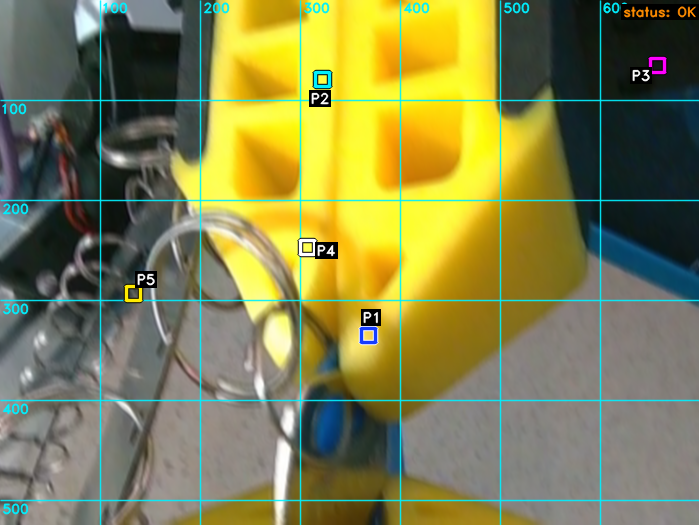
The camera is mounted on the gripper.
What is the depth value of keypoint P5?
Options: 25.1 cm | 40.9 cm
40.9 cm
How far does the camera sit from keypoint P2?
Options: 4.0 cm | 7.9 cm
7.9 cm
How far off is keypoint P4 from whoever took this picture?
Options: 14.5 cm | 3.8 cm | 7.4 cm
7.4 cm
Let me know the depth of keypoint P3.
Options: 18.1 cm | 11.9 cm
11.9 cm
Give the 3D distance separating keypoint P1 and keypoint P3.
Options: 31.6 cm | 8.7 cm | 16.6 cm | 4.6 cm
8.7 cm
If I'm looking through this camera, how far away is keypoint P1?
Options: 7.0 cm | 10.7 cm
7.0 cm
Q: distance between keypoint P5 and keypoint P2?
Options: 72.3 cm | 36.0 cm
36.0 cm
